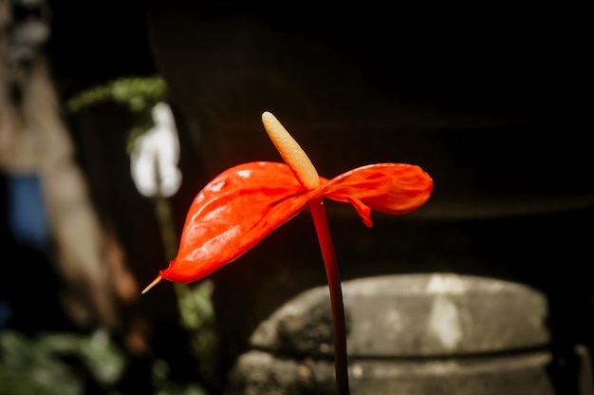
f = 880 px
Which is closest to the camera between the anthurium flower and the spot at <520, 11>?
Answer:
The anthurium flower.
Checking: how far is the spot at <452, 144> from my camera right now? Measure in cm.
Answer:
47.6 centimetres.
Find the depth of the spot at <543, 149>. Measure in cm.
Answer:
48.2 centimetres.
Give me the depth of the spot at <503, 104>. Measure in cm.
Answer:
45.7 centimetres.
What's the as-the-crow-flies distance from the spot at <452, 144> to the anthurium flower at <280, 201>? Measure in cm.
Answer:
13.4 centimetres.
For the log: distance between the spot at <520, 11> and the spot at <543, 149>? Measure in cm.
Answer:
8.1 centimetres.
